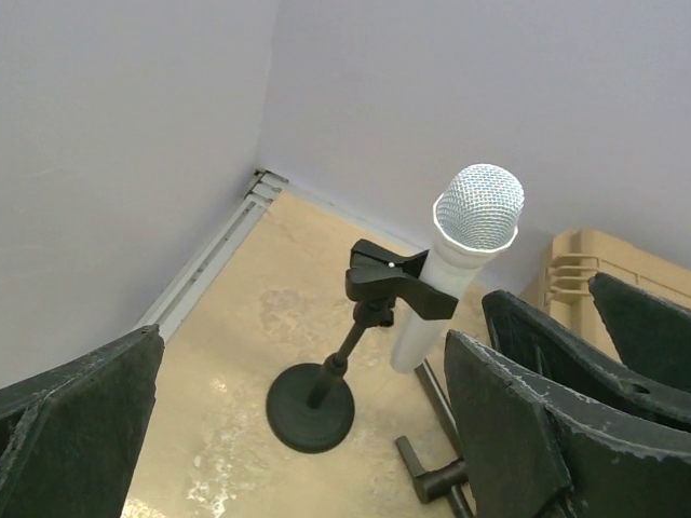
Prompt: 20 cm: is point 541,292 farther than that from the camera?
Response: Yep.

